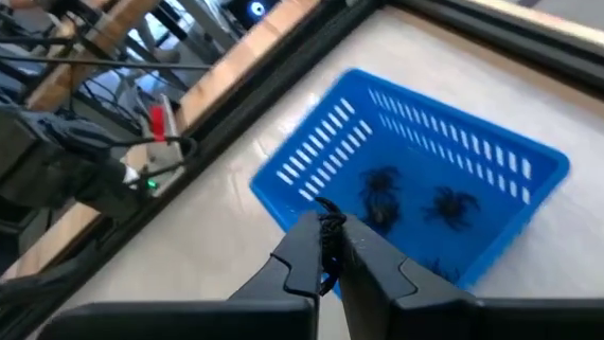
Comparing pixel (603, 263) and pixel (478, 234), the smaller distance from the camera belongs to pixel (603, 263).
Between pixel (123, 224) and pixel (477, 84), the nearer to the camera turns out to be pixel (477, 84).
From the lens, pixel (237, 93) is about 16.7 inches away.
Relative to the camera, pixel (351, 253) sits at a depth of 3.3 inches.
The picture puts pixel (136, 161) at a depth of 16.9 inches.
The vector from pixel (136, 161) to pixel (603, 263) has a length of 17.5 inches.
